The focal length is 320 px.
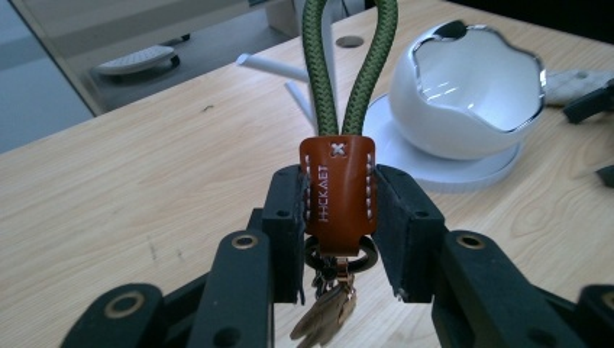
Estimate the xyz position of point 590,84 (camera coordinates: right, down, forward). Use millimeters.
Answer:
(318, -101, 351)

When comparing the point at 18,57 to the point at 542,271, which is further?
the point at 18,57

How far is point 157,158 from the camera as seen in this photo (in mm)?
377

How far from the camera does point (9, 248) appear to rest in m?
0.31

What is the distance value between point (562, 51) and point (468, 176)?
12.64 inches

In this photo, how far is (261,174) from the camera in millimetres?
342

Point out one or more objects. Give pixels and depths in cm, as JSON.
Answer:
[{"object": "keychain", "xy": [336, 190], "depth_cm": 8.9}]

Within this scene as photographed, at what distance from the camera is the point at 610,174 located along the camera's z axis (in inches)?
10.76

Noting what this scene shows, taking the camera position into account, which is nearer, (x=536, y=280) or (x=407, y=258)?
(x=407, y=258)

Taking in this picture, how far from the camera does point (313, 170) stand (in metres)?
0.09

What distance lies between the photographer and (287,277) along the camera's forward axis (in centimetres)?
7.6

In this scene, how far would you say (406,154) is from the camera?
0.33 meters

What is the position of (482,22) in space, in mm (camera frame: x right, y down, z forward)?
(305, -263, 541)

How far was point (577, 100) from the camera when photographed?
0.34 m

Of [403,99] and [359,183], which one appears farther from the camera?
[403,99]

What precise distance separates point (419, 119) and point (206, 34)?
219.3 cm

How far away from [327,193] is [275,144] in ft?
0.95

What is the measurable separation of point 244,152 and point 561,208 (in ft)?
1.04
